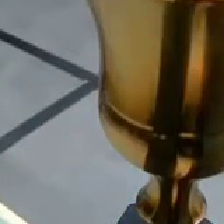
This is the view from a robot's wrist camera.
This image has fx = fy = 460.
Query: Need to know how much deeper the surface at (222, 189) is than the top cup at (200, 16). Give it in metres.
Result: 1.55 meters.
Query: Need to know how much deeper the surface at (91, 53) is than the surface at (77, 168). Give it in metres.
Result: 0.65 meters.
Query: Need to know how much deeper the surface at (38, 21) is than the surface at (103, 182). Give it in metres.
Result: 1.00 meters.
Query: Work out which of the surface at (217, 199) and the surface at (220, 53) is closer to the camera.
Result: The surface at (220, 53).
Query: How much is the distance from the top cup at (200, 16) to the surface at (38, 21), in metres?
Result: 2.68 meters.
